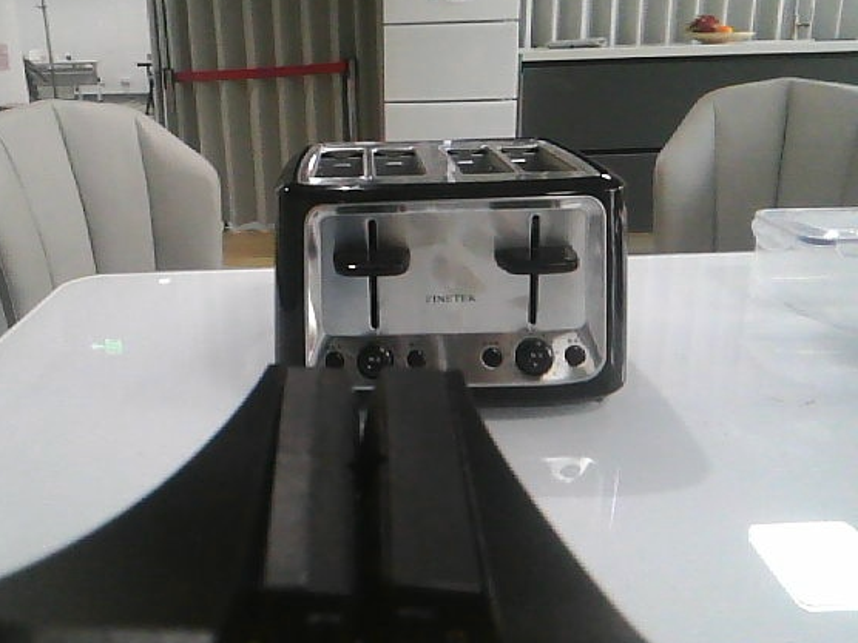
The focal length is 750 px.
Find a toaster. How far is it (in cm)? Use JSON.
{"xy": [468, 258], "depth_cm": 53.7}
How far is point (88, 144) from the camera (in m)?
1.548
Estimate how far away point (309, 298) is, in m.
0.540
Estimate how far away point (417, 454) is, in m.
0.093
